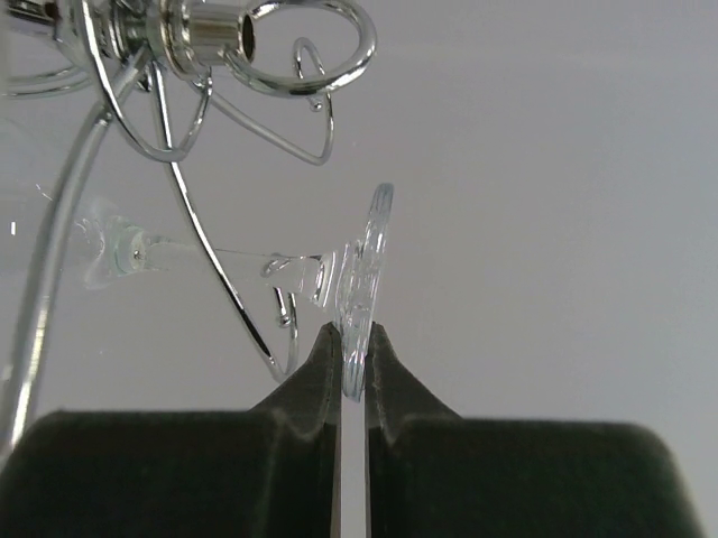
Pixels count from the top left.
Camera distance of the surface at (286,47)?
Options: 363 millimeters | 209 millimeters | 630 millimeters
363 millimeters
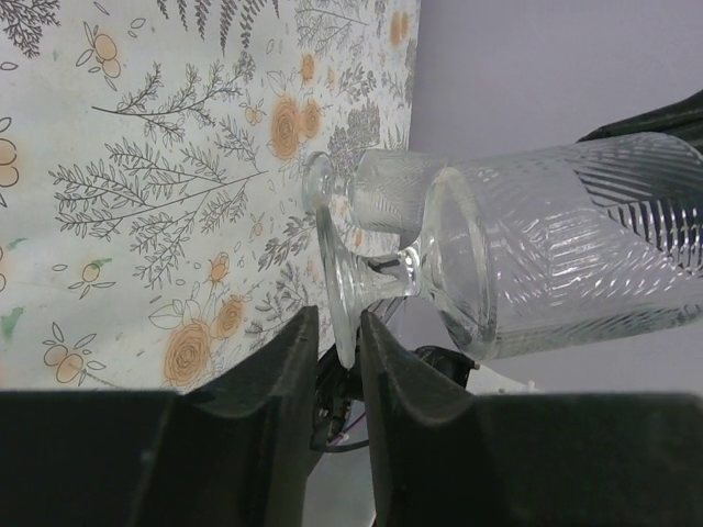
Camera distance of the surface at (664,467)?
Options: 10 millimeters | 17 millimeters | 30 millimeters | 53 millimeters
30 millimeters
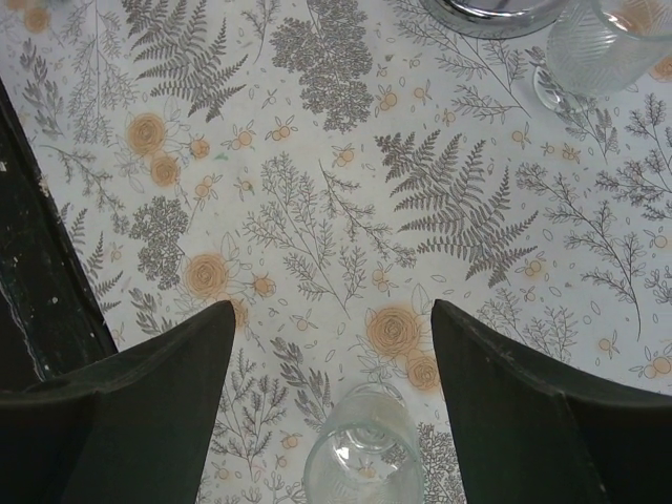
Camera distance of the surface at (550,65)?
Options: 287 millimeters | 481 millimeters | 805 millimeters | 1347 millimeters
287 millimeters
